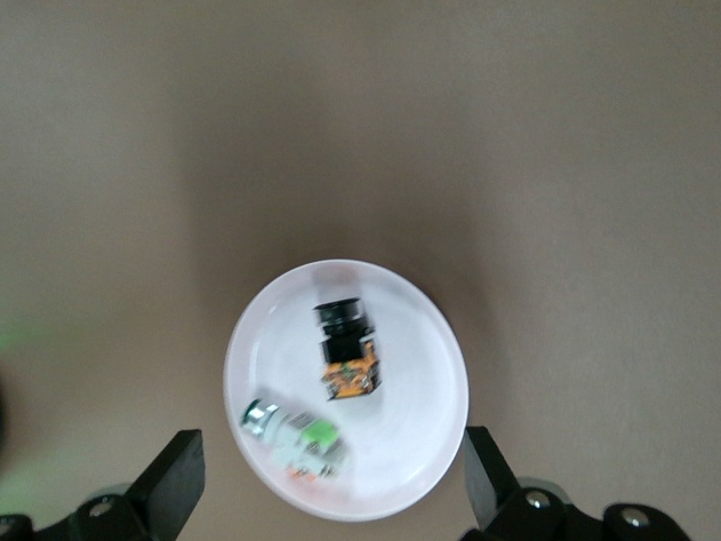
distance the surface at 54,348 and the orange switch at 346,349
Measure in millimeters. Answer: Somewhere around 309 mm.
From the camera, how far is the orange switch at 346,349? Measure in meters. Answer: Depth: 0.305 m.
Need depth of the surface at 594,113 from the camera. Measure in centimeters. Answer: The camera is 28.8 cm from the surface at 594,113.
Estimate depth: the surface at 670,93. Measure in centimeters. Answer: That's 27.5 cm.
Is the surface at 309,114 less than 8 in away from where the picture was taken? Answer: no
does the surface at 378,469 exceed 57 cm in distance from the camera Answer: no
